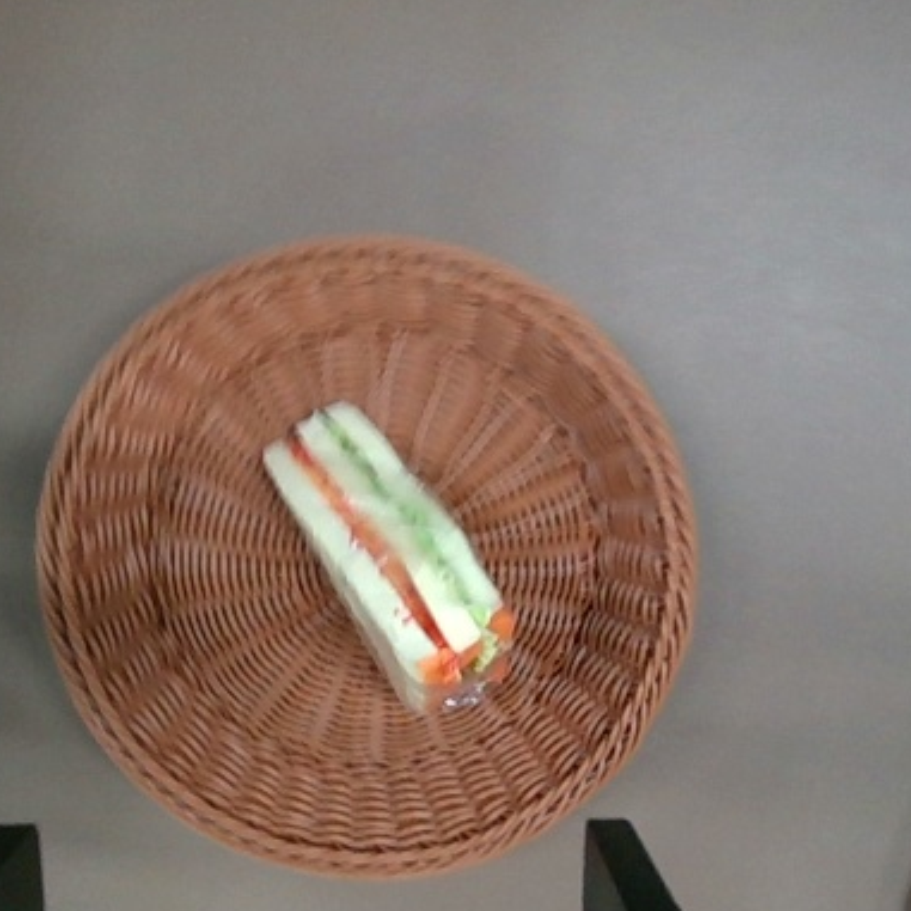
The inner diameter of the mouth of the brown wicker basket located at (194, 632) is 273mm.
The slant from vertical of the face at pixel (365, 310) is 37°.
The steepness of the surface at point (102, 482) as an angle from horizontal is 61°.
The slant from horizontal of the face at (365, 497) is 37°.
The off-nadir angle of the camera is 8°.
